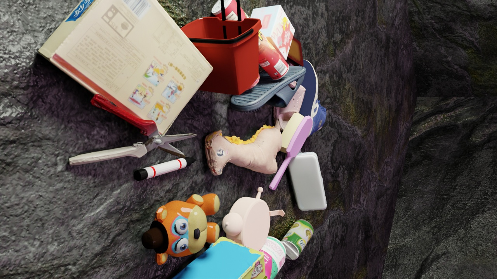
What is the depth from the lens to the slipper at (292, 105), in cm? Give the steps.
Opposite edges: (305, 88), (275, 123)
True span parallel to the image plane ~ 13.0 cm
Span in pixels = sqrt((305 - 275)**2 + (123 - 88)**2) = 46 px
Focal length ~ 360 px
Distance = focal length * true span / span in pixels = 360 * 13.0 / 46 = 101.7 cm
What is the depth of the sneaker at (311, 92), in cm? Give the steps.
Opposite edges: (303, 60), (321, 128)
True span parallel to the image plane ~ 21.6 cm
Span in pixels = sqrt((321 - 303)**2 + (128 - 60)**2) = 70 px
Distance = focal length * true span / span in pixels = 360 * 21.6 / 70 = 111.1 cm
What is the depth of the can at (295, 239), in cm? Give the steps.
Opposite edges: (309, 222), (286, 257)
True span parallel to the image plane ~ 12.8 cm
Span in pixels = sqrt((309 - 286)**2 + (257 - 222)**2) = 42 px
Distance = focal length * true span / span in pixels = 360 * 12.8 / 42 = 109.7 cm
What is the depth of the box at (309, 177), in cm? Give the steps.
Opposite edges: (300, 152), (313, 210)
True span parallel to the image plane ~ 18.4 cm
Span in pixels = sqrt((313 - 300)**2 + (210 - 152)**2) = 59 px
Distance = focal length * true span / span in pixels = 360 * 18.4 / 59 = 112.3 cm
